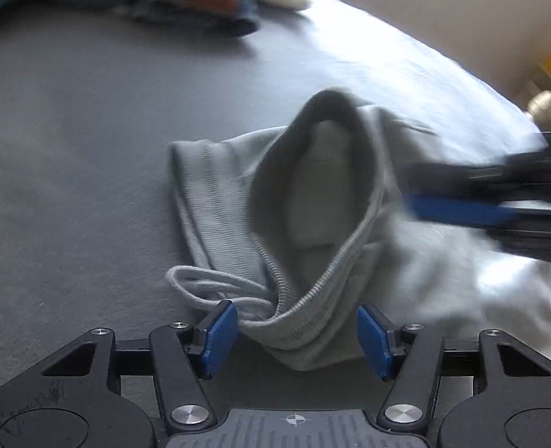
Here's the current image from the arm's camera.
Compared to the looped pale drawstring at (209, 283), how much farther from the lens is the dark grey bed sheet at (54, 149)?
3.6 cm
Estimate the distance from the camera to the spot at pixel (50, 67).
25.8 cm
Which lies at a shorter distance from the camera: the spot at pixel (267, 38) or the spot at pixel (30, 179)?
the spot at pixel (30, 179)
From the camera's point of view, is the spot at pixel (399, 40) or the spot at pixel (207, 421) farther away?
the spot at pixel (399, 40)
Estimate how far the dark grey bed sheet at (54, 149) lies from the looped pale drawstring at (209, 283) in the physical scene.
15.1 cm
For this image, determine the depth of the spot at pixel (99, 44).
30.2 cm
Next, the distance between the spot at pixel (399, 40) and the spot at pixel (99, 44).
66.1 cm
Judge whether the spot at pixel (392, 409) lies more than 4 cm away from the camera. Reply YES or NO.
YES
